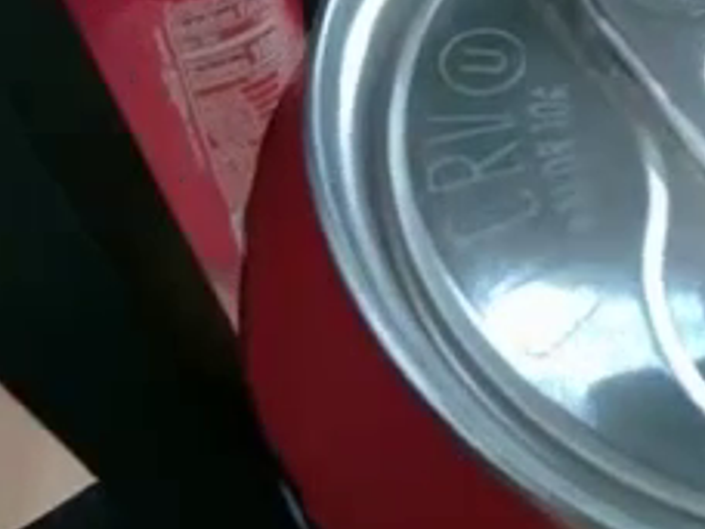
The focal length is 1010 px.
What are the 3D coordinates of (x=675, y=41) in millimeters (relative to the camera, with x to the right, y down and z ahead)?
(20, -14, 58)

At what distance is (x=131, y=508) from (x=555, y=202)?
0.120ft

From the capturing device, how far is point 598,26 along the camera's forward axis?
6.0 centimetres

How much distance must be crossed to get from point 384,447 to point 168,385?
0.045 ft

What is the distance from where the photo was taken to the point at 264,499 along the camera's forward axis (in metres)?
0.080

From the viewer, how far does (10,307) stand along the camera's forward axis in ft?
0.195

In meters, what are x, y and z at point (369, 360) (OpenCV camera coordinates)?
(0.001, 0.005, 0.056)

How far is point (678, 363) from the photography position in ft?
0.169

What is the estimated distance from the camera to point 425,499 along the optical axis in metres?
0.058

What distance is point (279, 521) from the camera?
83 mm

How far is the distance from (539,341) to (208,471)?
0.029 metres

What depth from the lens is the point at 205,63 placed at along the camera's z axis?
28.0 centimetres

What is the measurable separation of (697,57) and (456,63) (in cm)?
1.5

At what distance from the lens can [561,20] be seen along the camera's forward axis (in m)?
0.061

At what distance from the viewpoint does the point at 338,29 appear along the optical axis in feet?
0.202

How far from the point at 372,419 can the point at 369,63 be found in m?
0.021

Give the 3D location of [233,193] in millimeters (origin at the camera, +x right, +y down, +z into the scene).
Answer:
(-33, -21, 310)
